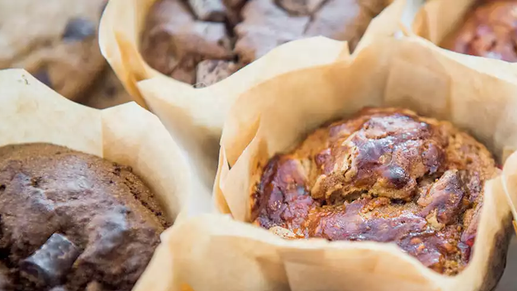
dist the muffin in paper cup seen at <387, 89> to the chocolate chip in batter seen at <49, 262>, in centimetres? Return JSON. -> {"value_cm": 11.8}
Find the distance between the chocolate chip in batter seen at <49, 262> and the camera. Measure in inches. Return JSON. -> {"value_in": 8.6}
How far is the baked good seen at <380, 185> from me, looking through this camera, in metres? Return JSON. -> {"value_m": 0.243}
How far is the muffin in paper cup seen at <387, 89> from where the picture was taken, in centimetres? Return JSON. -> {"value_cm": 28.1}
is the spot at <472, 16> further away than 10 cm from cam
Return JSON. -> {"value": true}
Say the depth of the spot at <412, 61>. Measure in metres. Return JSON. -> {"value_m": 0.273}
